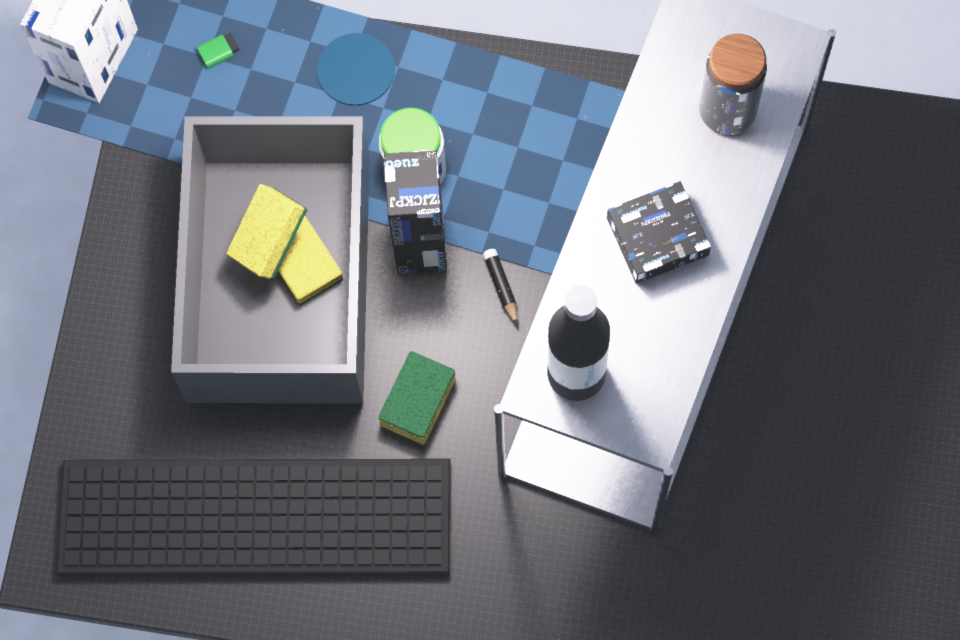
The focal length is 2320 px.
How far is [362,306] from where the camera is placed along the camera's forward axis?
8.552ft

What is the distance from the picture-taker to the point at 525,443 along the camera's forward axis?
8.515ft

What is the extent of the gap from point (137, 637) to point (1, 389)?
40.9 centimetres

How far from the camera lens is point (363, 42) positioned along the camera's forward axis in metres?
2.757

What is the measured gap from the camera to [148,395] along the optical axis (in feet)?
8.645

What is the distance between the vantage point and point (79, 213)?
10.979ft

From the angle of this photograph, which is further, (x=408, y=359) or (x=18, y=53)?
(x=18, y=53)

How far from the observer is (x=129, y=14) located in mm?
2724

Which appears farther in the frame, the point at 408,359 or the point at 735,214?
the point at 408,359

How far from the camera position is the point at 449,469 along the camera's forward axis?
2588 mm

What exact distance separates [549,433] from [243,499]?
349 millimetres

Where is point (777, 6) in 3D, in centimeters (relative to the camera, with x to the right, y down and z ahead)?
(43.9, -46.2, 342.4)

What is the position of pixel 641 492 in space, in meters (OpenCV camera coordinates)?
(0.179, 0.191, 2.575)

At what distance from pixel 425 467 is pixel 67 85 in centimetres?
62.8

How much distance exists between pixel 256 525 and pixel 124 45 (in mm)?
607

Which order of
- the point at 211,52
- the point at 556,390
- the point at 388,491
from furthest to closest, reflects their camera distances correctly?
the point at 211,52 > the point at 388,491 > the point at 556,390

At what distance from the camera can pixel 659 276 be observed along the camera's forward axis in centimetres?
237.8

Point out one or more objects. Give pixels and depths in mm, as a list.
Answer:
- sponge [308, 266]: 2645 mm
